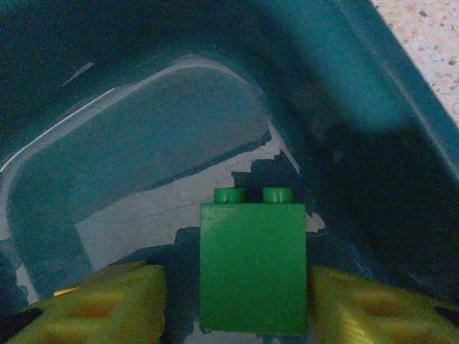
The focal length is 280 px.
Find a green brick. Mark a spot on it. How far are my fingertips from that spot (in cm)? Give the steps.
Where the fingertips would meet: at (234, 279), depth ≈ 9.3 cm
Green brick: at (252, 265), depth ≈ 8.0 cm
Forward = object depth - fingertip depth = 8.0 - 9.3 = -1.3 cm
Right of the fingertips ≈ 0.5 cm
Down from the fingertips ≈ -0.9 cm
Total distance = √(forward² + right² + down²) = √((-1.3)² + 0.5² + (-0.9)²) = 1.7 cm
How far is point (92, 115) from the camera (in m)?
0.121
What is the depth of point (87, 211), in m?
0.123
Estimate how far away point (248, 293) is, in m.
0.079
